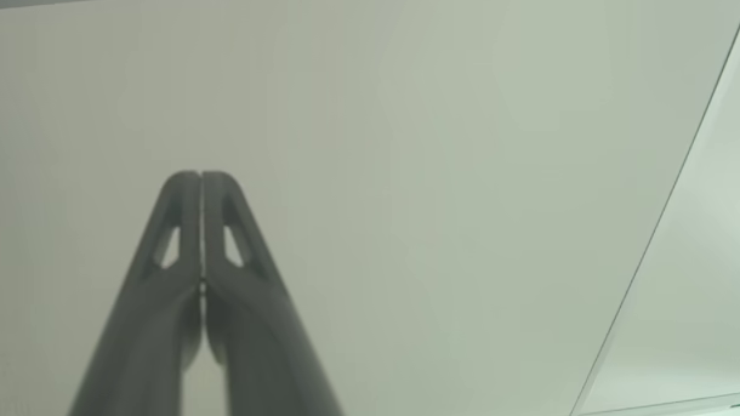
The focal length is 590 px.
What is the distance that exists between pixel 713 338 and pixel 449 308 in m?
0.599

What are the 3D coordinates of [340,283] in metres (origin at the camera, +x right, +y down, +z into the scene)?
(-0.050, 0.121, 0.999)

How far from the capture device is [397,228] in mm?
959

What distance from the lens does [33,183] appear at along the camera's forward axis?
0.712 metres

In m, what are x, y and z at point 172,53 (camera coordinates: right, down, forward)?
(-0.229, -0.183, 0.670)

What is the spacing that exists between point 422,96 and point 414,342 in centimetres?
50.7

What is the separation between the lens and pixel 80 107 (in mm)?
669

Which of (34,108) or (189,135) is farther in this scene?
(189,135)

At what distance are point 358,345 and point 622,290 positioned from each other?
479 mm

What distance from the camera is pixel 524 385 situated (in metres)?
1.337

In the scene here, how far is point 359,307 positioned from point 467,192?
0.880 feet

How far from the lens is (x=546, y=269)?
1113 mm

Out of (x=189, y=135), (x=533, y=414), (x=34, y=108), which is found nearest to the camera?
(x=34, y=108)

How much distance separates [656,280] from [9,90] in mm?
1109

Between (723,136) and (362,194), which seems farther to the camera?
(723,136)

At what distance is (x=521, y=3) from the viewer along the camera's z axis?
77.4 cm

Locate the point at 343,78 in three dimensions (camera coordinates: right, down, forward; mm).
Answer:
(-32, -165, 767)

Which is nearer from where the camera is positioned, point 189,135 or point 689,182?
point 189,135

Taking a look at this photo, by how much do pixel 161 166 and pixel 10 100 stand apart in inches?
8.37

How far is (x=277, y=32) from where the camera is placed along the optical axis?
700 mm

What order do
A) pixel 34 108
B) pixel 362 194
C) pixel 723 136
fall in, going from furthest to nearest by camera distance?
pixel 723 136 → pixel 362 194 → pixel 34 108

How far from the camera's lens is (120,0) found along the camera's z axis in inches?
23.96

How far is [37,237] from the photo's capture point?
76.6 centimetres
